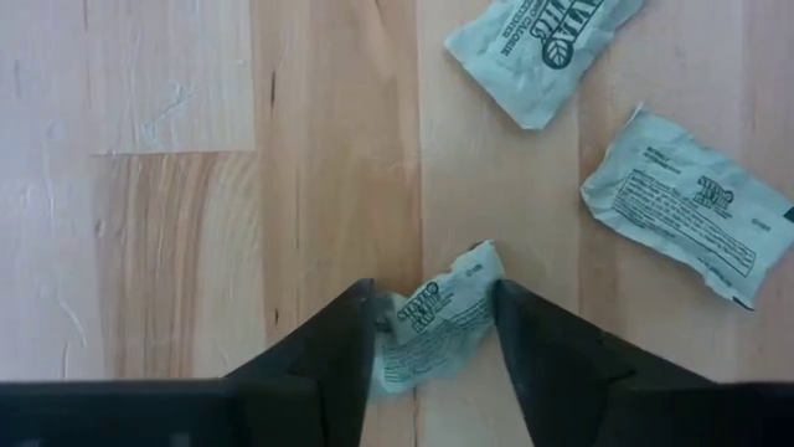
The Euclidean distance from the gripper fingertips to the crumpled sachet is 0.8cm.
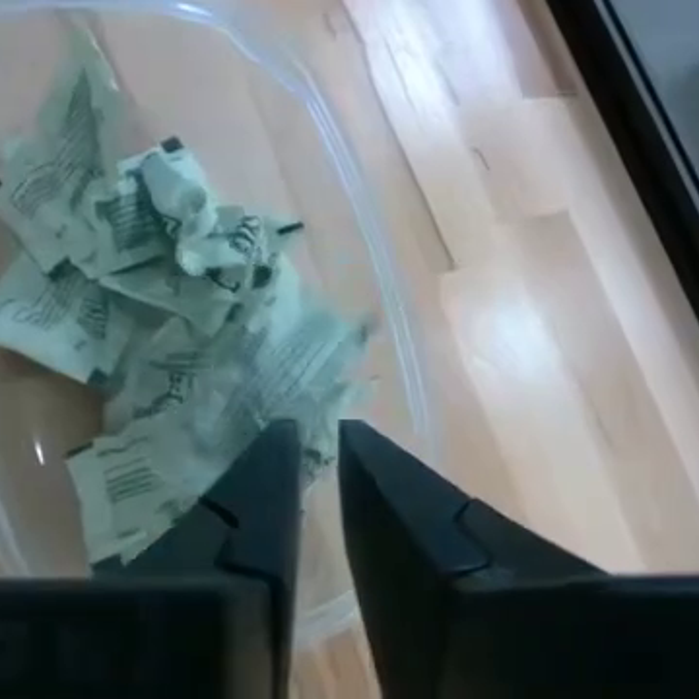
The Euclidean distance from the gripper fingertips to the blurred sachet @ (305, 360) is 3.6cm.
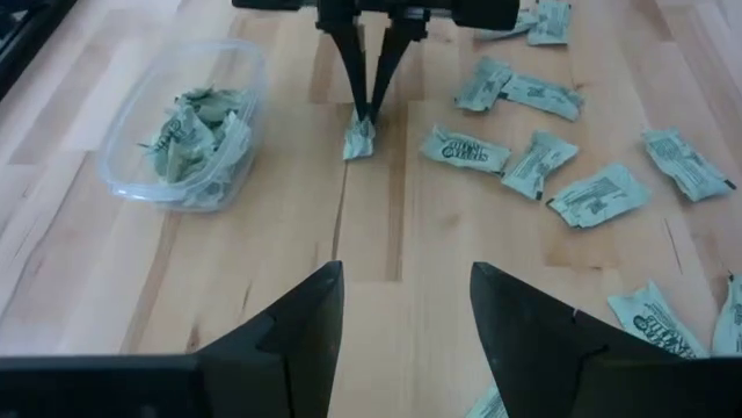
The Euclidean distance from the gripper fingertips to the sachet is 19.5cm.
